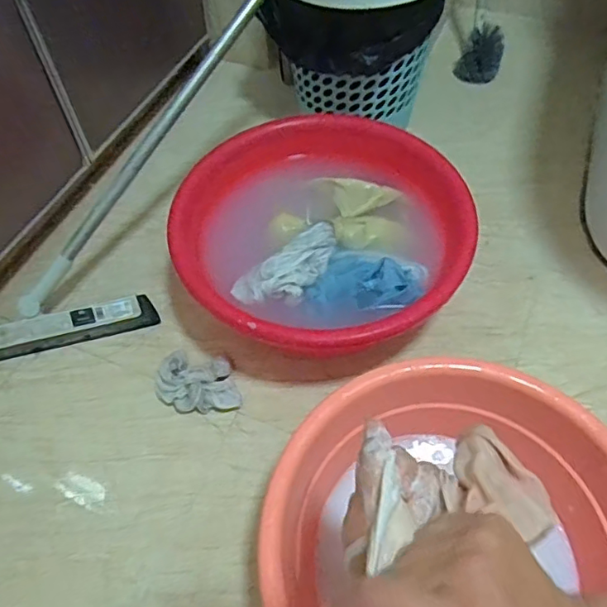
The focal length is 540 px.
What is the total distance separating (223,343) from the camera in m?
0.726

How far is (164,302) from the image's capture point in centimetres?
74.5

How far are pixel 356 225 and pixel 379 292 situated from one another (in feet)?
0.356

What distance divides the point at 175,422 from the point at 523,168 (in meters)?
0.667

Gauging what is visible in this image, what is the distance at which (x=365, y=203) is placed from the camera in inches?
28.62

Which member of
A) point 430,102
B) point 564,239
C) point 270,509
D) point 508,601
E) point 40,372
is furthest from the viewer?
point 430,102

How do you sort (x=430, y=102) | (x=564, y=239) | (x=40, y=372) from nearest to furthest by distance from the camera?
(x=40, y=372) → (x=564, y=239) → (x=430, y=102)

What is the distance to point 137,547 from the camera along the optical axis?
57.8 cm

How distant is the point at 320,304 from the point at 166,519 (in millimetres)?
294

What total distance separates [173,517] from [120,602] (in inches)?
3.64

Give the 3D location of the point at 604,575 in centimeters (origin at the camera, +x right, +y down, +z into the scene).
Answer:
(27.0, 24.4, 48.9)

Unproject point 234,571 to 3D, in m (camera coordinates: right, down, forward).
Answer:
(-0.071, 0.277, 0.562)

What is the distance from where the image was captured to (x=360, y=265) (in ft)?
2.211

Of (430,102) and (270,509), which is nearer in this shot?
(270,509)

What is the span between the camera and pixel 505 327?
71.6 cm

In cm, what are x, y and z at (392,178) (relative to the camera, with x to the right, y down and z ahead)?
(12.0, -16.9, 73.7)

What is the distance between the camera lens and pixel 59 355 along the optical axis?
2.347 feet

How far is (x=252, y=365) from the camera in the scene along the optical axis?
0.697 metres

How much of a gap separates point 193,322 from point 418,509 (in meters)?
0.483

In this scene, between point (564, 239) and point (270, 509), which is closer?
point (270, 509)

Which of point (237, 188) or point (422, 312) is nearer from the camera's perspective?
point (422, 312)

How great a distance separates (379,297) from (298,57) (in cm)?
39.1

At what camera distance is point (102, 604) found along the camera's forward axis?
55.1cm
